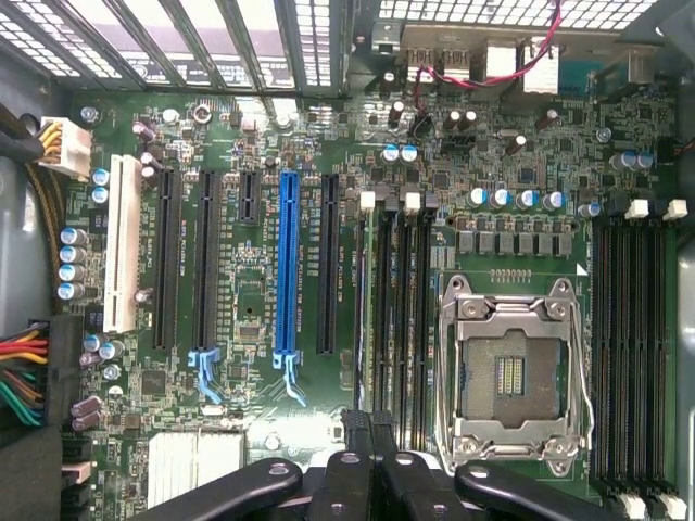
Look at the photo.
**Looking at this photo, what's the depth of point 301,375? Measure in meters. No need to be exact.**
0.22

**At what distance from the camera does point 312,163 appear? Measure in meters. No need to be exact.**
0.22

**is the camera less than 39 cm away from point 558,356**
Yep.

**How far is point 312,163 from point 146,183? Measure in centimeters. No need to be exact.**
9

